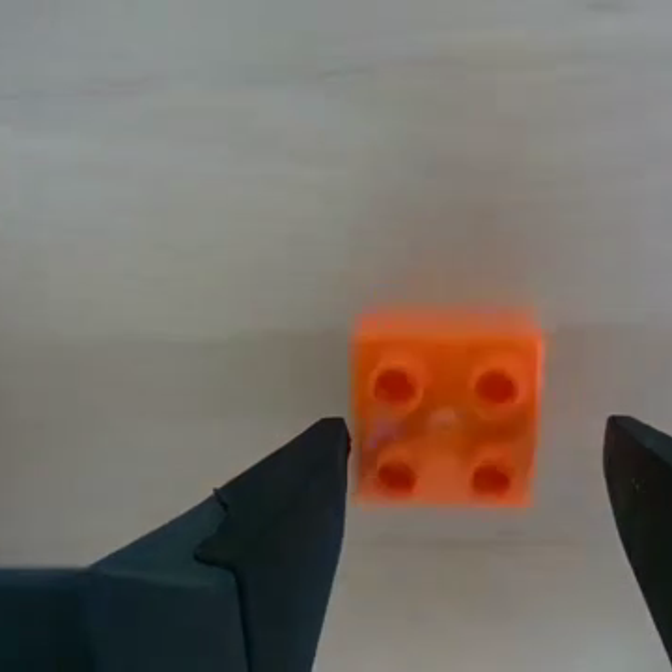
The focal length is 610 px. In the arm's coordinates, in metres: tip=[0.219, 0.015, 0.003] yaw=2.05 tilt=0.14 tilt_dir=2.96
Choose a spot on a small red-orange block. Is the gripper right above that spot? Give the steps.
Small red-orange block: pixel (447, 363)
Going straight down, the gripper lands at: (467, 447)
Offset right in the picture ≈ -0.004 m
Offset up in the picture ≈ 0.017 m
Picture right, in the arm's axes = (cos(yaw), sin(yaw)) = (cos(2.05), sin(2.05)) = (-0.461, 0.887)
Picture up, in the arm's axes = (-sin(yaw), cos(yaw)) = (-0.887, -0.461)
Move = offset right × picture right + offset up × picture up = -0.004 × (-0.461, 0.887) + 0.017 × (-0.887, -0.461) = (-0.013, -0.011) m
Goal = tip + move = (0.219, 0.015) + (-0.013, -0.011) = (0.206, 0.004) m
Length of the move = √((-0.013)² + (-0.011)²) = 0.017 m
Lined up (within 0.02 m)? 0.017 < 0.02, so yes
